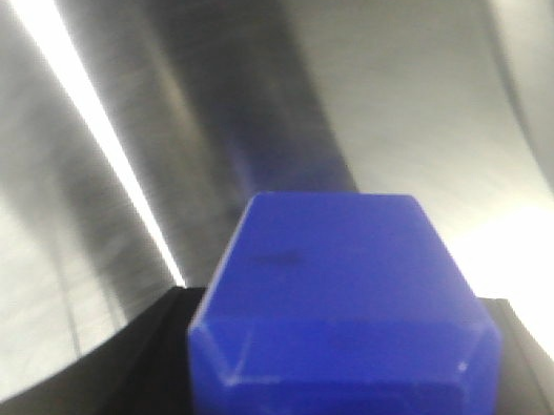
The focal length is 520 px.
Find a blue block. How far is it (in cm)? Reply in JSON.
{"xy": [344, 345], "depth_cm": 7.3}
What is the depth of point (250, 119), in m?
0.177
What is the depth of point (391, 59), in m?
0.180
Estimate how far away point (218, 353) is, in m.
0.072
